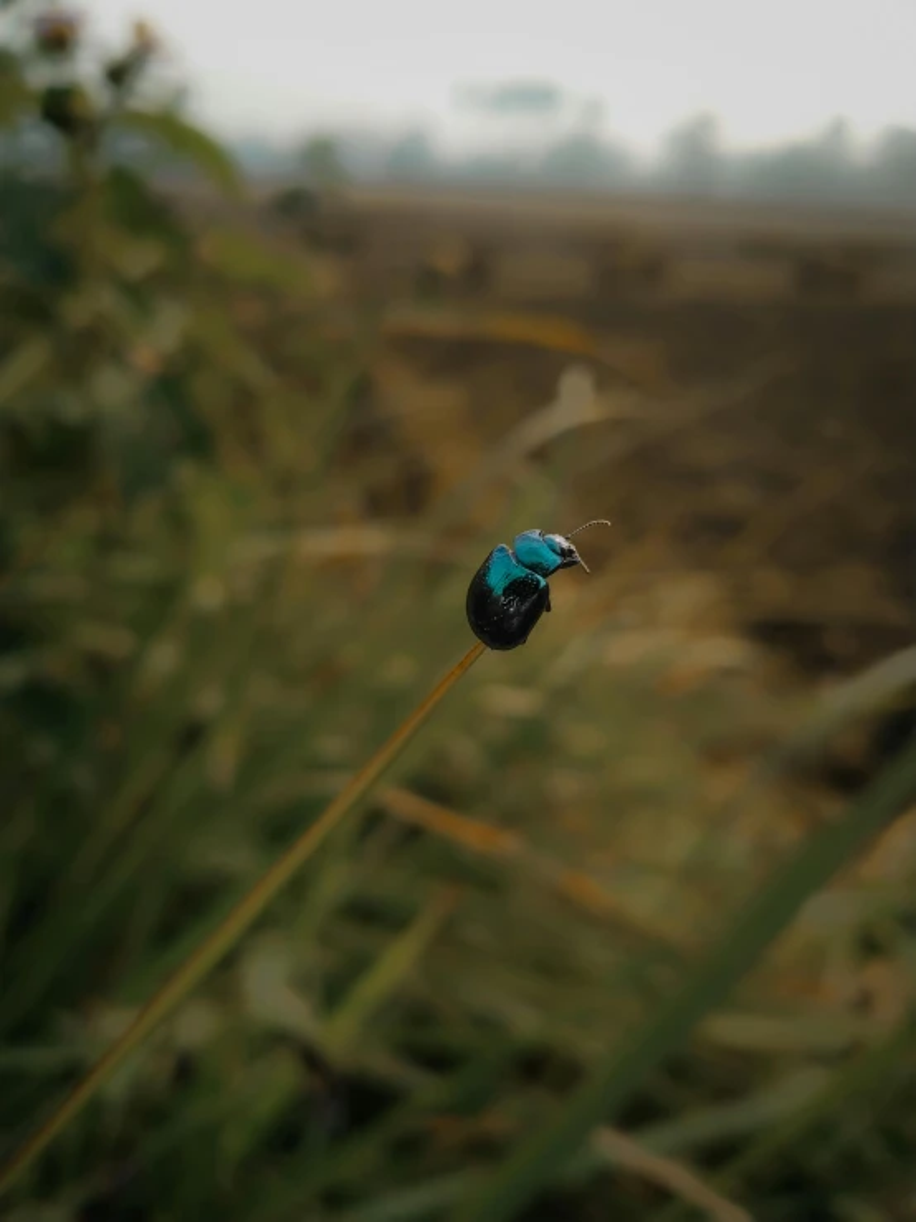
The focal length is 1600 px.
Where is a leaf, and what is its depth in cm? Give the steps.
Location: (184, 144)
Opposite edges: (126, 109), (240, 181)
Size in pixels = sqrt((240 - 126)^2 + (181 - 109)^2) = 135 px
Physical size ≈ 5.0 cm
Distance from the camera = focal length * physical size / size in pixels = 1600 * 5.0 / 135 = 59.3 cm
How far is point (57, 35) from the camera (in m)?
0.541
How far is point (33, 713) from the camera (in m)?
0.600
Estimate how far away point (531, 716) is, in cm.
78.9
